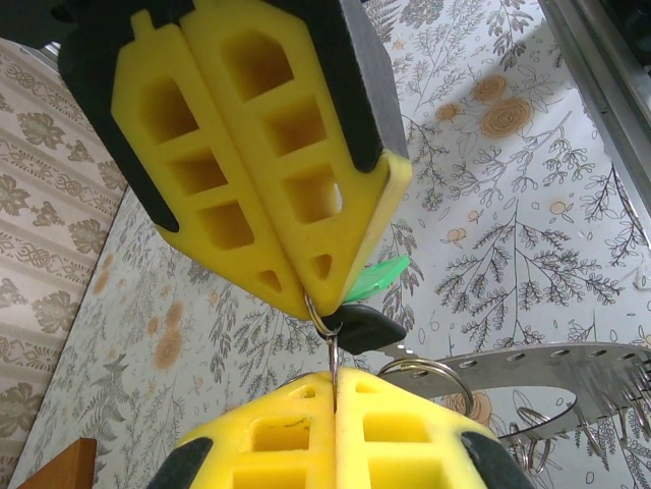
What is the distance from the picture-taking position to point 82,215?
0.686 m

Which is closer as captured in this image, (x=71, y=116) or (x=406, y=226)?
(x=406, y=226)

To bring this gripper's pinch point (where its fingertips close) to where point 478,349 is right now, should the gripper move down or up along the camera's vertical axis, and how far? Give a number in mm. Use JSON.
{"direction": "down", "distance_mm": 30}

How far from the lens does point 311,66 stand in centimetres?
6.2

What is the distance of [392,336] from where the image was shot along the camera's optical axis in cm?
10.4

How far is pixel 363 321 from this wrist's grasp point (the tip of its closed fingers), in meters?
0.017

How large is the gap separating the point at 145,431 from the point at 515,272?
370 millimetres

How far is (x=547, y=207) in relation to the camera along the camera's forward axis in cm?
25.9

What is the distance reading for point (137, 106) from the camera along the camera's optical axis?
0.071 m

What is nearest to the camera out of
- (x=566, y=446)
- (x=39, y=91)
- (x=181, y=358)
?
(x=566, y=446)

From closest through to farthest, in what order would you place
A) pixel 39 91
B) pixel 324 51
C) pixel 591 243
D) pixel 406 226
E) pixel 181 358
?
pixel 324 51 → pixel 591 243 → pixel 406 226 → pixel 181 358 → pixel 39 91

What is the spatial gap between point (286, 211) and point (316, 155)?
1.3 cm

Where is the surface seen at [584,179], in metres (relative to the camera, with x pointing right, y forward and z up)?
(0.164, 0.253, 0.042)

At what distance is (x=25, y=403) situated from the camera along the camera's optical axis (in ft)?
1.790

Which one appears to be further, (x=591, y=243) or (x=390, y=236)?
(x=390, y=236)

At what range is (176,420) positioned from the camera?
0.371 metres

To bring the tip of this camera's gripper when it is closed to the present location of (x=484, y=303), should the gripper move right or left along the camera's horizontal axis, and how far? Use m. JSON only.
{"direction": "right", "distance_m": 0.098}

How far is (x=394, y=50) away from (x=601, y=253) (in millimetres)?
325

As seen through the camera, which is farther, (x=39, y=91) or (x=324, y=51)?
(x=39, y=91)

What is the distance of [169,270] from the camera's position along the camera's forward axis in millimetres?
511

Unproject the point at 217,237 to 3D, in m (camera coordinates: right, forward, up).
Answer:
(-0.023, 0.082, 0.001)

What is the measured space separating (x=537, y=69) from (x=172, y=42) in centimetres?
33.5

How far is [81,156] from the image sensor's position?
714mm

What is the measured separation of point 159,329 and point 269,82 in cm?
45.1

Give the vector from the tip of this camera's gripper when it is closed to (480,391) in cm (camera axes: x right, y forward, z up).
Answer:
(8.7, 13.6, -5.1)

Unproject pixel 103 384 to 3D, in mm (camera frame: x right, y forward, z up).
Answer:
(-275, 478, -169)
